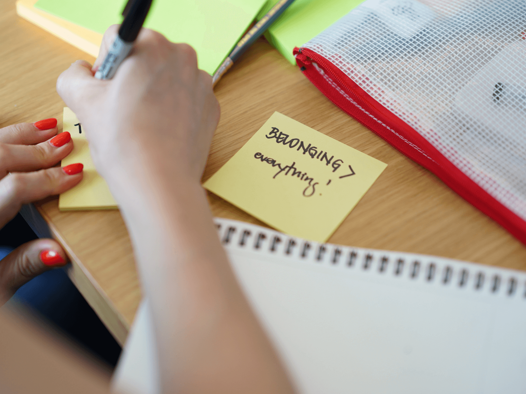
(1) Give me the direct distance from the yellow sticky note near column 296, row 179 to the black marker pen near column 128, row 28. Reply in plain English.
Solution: Approximately 13 centimetres.
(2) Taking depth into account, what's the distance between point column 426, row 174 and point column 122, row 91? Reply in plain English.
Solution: I get 19 centimetres.
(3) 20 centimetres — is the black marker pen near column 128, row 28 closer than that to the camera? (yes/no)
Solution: no
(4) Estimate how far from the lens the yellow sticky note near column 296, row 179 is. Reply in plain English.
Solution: Its depth is about 29 centimetres.
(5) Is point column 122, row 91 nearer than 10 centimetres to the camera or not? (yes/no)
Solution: no
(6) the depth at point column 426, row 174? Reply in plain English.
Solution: Looks like 29 centimetres.
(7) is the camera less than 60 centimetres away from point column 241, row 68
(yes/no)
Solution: yes
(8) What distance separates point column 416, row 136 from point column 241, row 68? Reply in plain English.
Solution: It comes to 14 centimetres.
